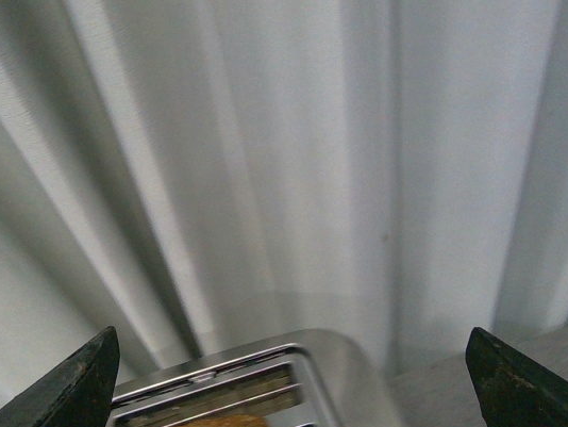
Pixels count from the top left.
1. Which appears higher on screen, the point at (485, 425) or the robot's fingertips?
The robot's fingertips.
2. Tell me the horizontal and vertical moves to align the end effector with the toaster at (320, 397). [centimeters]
Right 4.1 centimeters, down 17.1 centimeters.
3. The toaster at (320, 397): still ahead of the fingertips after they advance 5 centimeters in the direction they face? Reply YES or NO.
YES.
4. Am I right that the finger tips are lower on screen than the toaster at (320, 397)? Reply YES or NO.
NO.
